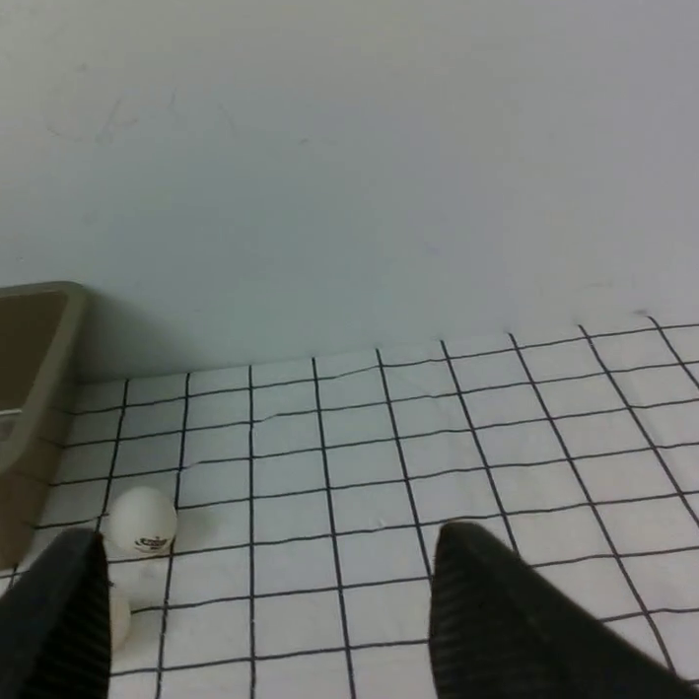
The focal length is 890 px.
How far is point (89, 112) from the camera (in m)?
0.591
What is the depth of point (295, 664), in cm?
45.0
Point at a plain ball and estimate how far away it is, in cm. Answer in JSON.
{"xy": [142, 513], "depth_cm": 51.9}
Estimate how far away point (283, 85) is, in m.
0.574
